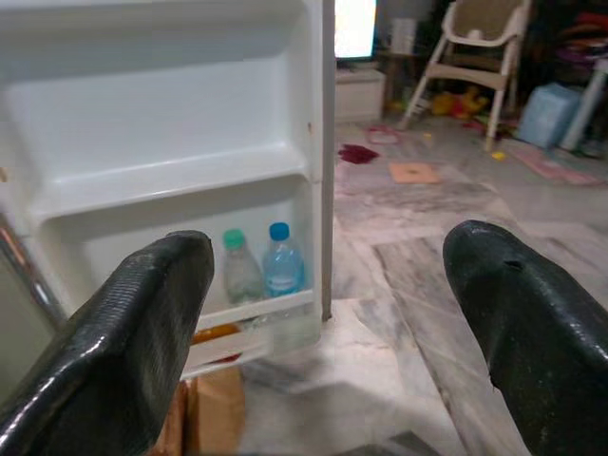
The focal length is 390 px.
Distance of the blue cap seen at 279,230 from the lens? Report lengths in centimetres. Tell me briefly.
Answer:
About 57.0 centimeters from the camera.
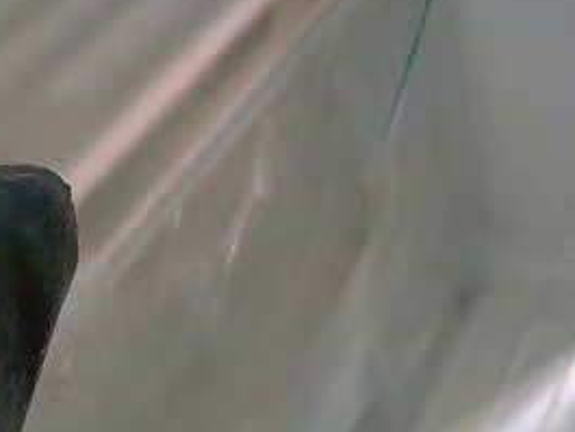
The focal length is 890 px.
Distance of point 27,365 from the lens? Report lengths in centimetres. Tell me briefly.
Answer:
About 8.6 centimeters from the camera.
